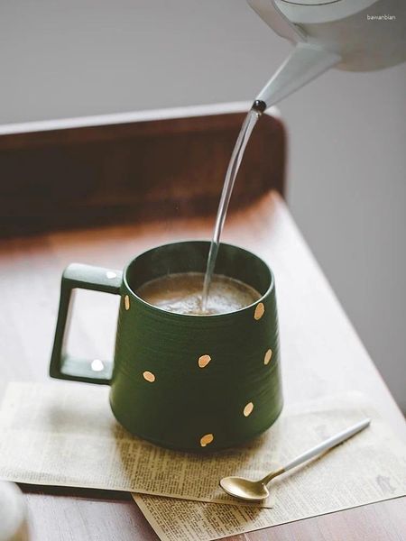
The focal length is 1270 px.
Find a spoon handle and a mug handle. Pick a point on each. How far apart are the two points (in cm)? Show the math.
Spoon handle: pixel (320, 448), depth ~ 69.0 cm
Mug handle: pixel (59, 353), depth ~ 70.7 cm
Offset in the image plane ~ 15.3 cm
Depth offset = 70.7 - 69.0 = 1.7 cm
Straight-line distance = sqrt(offset in the image plane**2 + depth offset**2) = sqrt(15.3**2 + 1.7**2) = 15.4 cm
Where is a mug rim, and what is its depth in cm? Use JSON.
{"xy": [197, 315], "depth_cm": 65.7}
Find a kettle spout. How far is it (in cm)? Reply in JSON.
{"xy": [295, 73], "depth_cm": 67.0}
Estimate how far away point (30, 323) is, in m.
0.797
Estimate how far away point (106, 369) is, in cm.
71.0
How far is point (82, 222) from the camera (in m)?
0.916
